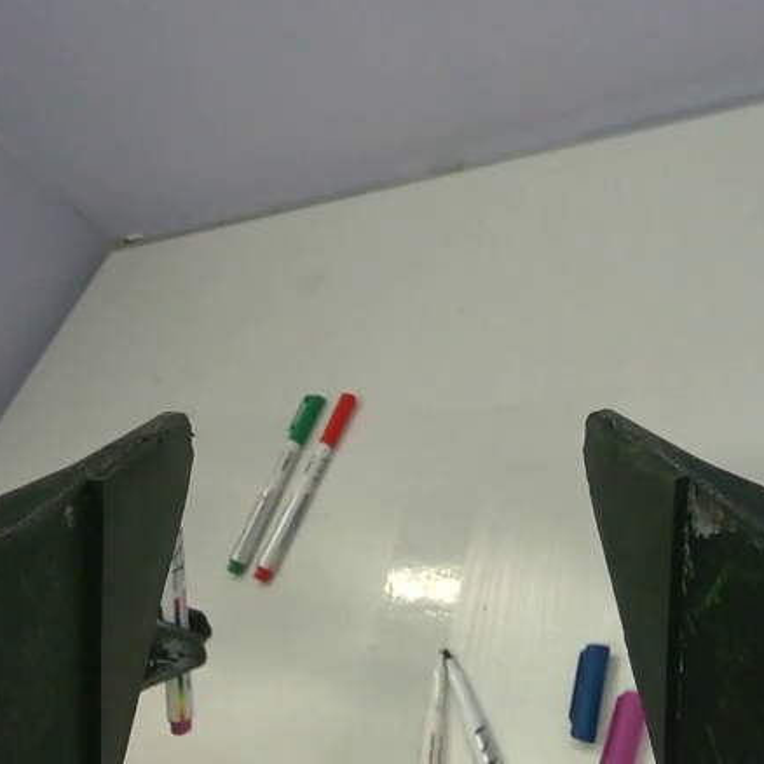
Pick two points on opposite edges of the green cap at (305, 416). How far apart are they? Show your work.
True size ≈ 3.8 cm
Edge pixels: (294, 440), (317, 395)
Size in pixels = √((317 - 294)² + (440 - 395)²) = 51 px
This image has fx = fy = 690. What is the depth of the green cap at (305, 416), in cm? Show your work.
Distance from the camera = focal length · true size / size in pixels = 690 · 3.8 / 51 = 51.4 cm
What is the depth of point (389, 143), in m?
0.67
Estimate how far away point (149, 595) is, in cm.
12.1
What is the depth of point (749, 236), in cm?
43.3
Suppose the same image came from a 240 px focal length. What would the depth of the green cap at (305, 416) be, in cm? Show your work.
Distance from the camera = focal length · true size / size in pixels = 240 · 3.8 / 51 = 17.9 cm
